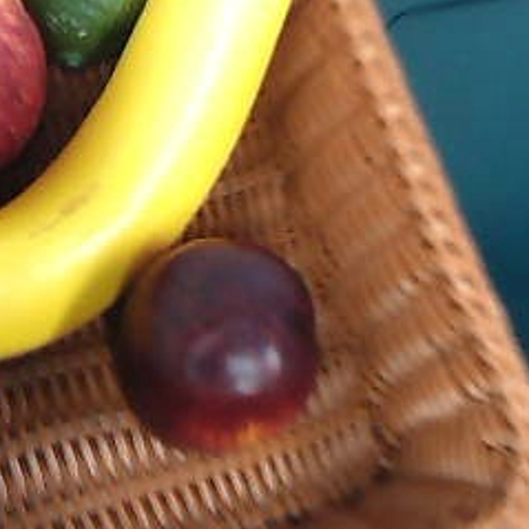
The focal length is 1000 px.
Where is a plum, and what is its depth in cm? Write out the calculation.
Position in the image: (218, 346)
Edges: (182, 244), (250, 436)
Size in pixels = √((250 − 182)² + (436 − 244)²) = 204 px
Real size ≈ 5.7 cm
Depth = focal length × real size / size in pixels = 1000 × 5.7 / 204 = 27.9 cm
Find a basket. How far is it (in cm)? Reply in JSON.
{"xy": [410, 463], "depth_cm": 32.5}
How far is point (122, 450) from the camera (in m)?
0.316
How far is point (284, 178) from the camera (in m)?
0.353
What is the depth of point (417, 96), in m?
0.382
